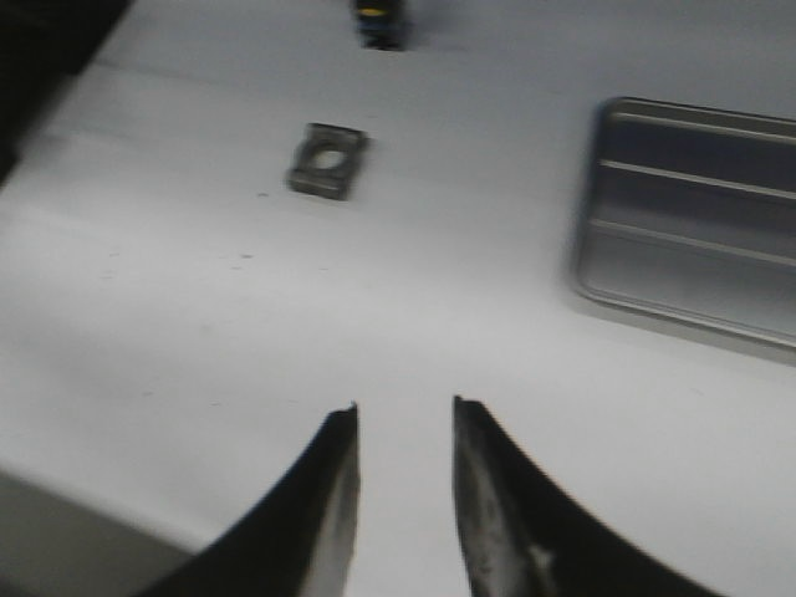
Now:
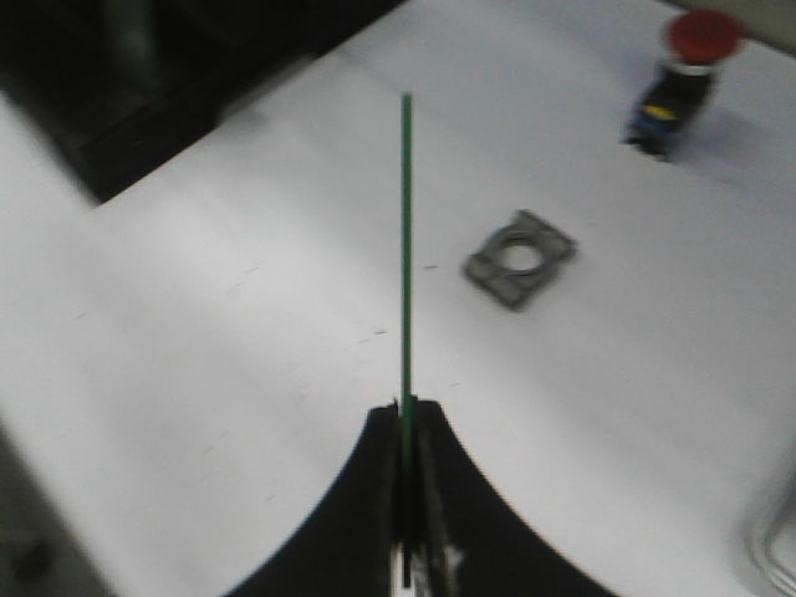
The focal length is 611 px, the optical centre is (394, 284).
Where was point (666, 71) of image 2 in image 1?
out of view
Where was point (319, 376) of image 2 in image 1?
[211, 310]
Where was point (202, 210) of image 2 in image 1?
[42, 233]
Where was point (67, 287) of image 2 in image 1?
out of view
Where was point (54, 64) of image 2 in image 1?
out of view
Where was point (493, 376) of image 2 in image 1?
[343, 249]
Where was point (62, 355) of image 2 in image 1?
out of view
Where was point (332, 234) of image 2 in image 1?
[169, 204]
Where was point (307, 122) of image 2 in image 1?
[102, 126]
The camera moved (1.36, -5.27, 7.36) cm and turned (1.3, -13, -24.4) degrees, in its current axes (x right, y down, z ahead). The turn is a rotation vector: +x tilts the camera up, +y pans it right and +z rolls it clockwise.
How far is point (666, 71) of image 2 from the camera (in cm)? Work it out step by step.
In image 1: out of view, so can't triangulate
Depth: about 33.9 cm
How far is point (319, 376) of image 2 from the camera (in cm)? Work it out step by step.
In image 1: (211, 310)
Lens distortion: small
With the camera's turn undone = (211, 310) rotated by (-1.3, 13, 24.4) degrees = (353, 276)
Shift in y = 276 - 376 = -100 px
Pixels from centre = 276 - 284 = -8 px
Depth = (focal length * move down - pixels from centre * move ahead) / shift = (611 * (-5.27) - (-8) * 7.36) / (-100) = (-3219.97 - (-58.88)) / (-100) = -3161.09 / (-100) = 31.6 cm
